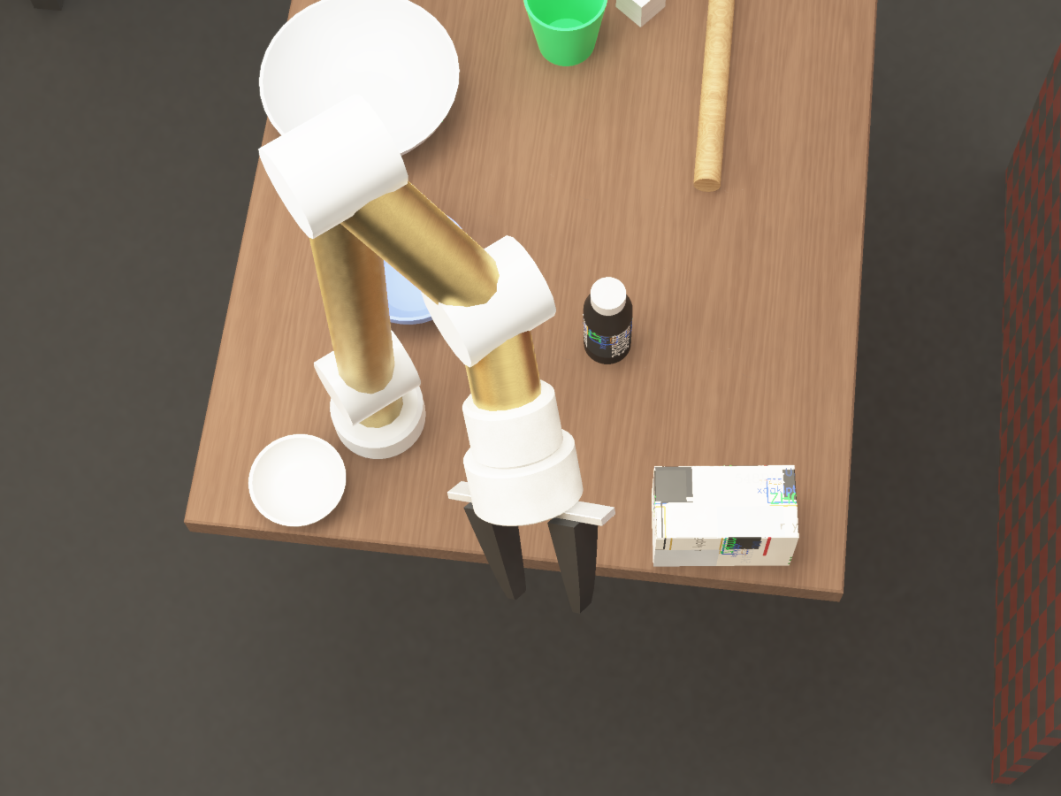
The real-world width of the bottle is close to 0.04 metres.
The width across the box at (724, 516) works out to 0.12 metres.
